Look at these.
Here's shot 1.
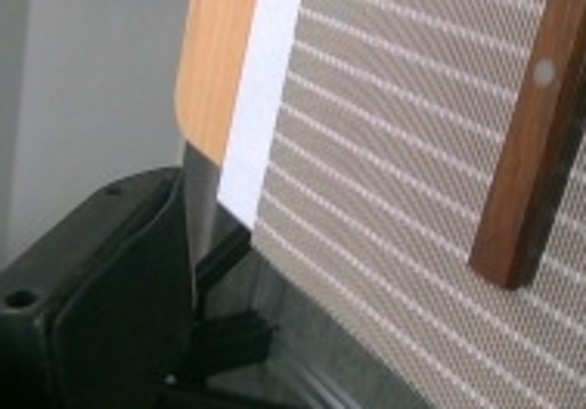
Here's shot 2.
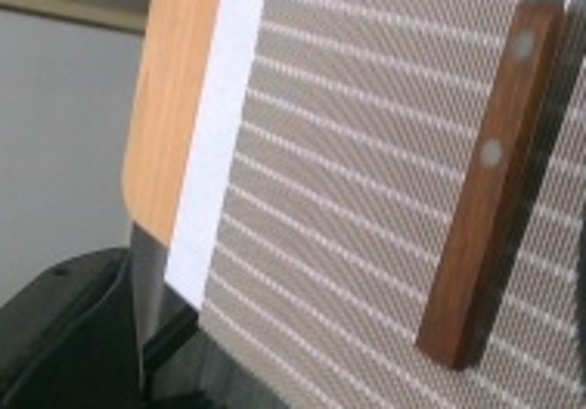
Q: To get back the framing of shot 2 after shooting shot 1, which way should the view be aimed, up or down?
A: Up
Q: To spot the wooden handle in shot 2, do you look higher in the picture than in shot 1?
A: No
